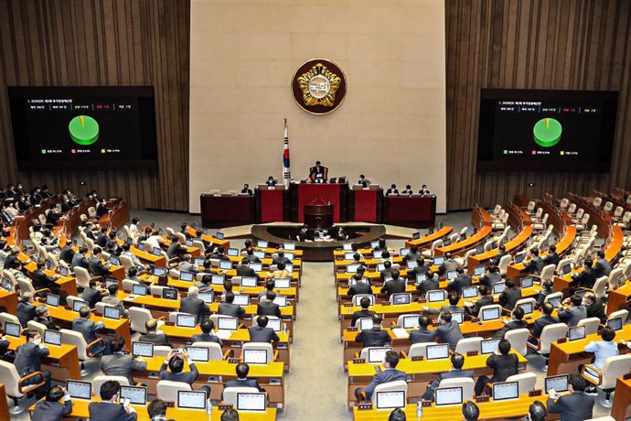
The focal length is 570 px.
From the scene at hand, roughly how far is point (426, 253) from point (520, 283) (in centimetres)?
392

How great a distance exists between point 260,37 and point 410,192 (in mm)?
7917

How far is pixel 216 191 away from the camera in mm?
20891

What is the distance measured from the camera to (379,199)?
798 inches

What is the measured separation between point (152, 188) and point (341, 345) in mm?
14733

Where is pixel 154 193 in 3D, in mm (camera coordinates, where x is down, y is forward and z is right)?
(-690, 23203, -6581)

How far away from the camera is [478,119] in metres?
22.3

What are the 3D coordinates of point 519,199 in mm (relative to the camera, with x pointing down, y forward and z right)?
(-399, 21609, 7762)

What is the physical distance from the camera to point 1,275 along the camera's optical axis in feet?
39.2

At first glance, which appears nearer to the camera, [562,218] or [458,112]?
[562,218]

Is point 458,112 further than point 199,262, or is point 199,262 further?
point 458,112

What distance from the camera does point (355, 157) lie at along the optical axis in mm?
21922

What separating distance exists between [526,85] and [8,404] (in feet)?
67.0

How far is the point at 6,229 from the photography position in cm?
1653

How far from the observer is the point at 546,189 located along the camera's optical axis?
2334 centimetres

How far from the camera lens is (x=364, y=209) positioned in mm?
20391

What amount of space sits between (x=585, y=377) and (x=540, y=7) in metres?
17.7

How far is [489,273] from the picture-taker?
1202 centimetres

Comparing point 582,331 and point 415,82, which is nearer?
point 582,331

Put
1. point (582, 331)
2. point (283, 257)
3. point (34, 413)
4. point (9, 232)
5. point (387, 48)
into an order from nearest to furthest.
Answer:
point (34, 413) < point (582, 331) < point (283, 257) < point (9, 232) < point (387, 48)

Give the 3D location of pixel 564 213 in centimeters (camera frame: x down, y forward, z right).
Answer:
(10, 1839, 805)

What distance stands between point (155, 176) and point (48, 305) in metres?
13.1

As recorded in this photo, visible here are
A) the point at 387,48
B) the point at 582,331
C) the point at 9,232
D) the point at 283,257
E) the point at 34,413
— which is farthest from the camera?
the point at 387,48
